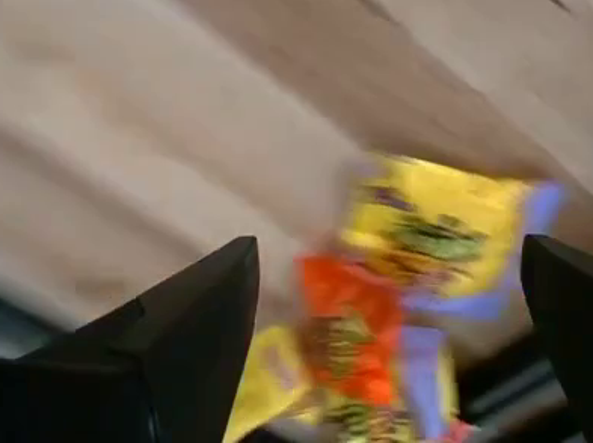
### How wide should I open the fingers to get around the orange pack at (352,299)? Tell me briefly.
The physical width of the orange pack at (352,299) comes out to 0.041 m.

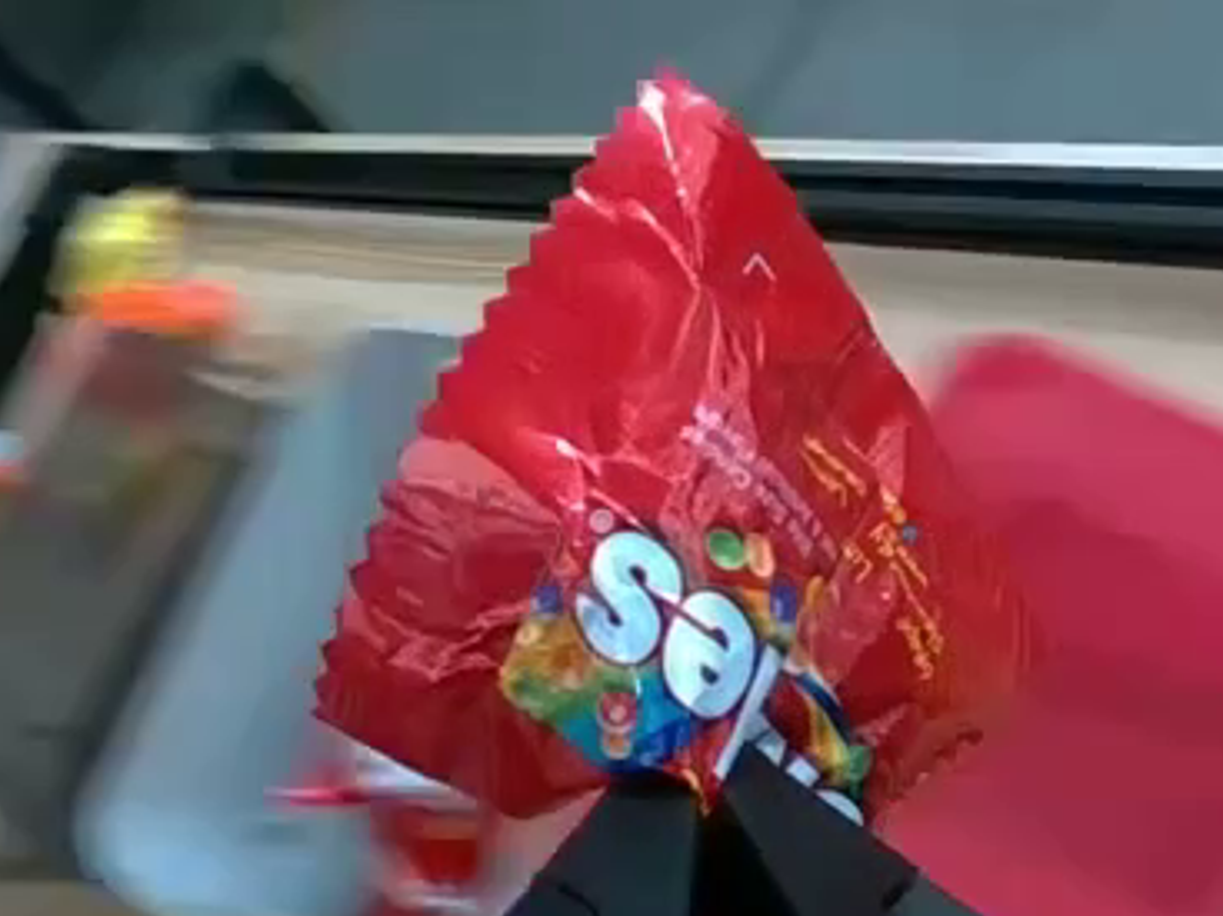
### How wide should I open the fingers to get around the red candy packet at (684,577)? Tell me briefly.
The physical width of the red candy packet at (684,577) comes out to 0.069 m.

